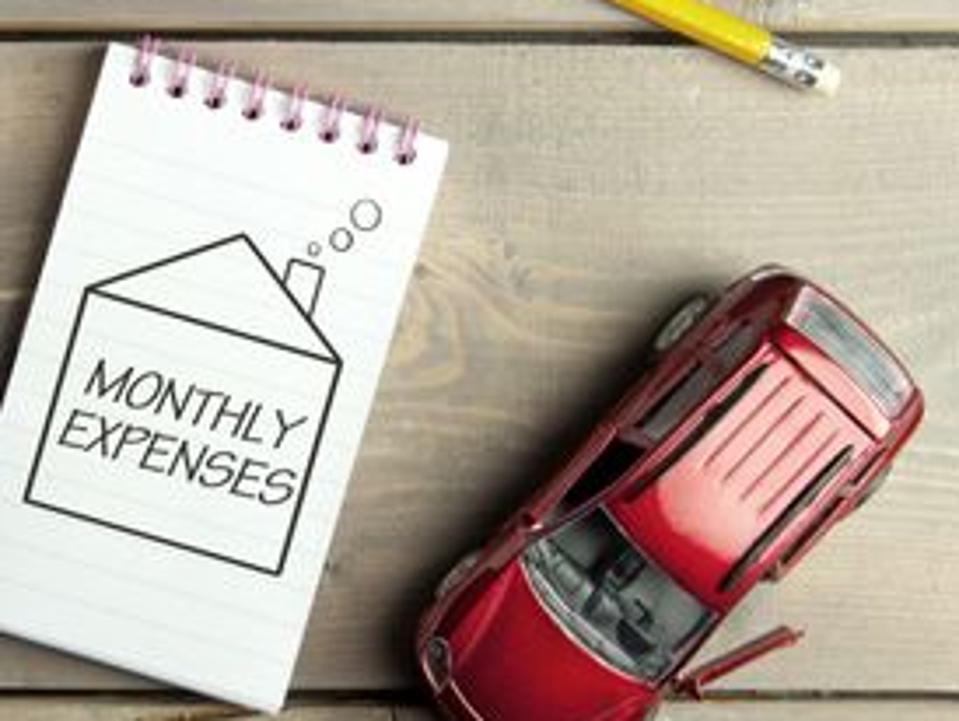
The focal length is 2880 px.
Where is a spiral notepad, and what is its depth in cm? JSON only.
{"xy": [197, 372], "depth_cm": 68.5}
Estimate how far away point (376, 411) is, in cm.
68.9
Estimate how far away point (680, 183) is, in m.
0.688
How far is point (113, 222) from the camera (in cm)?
68.4
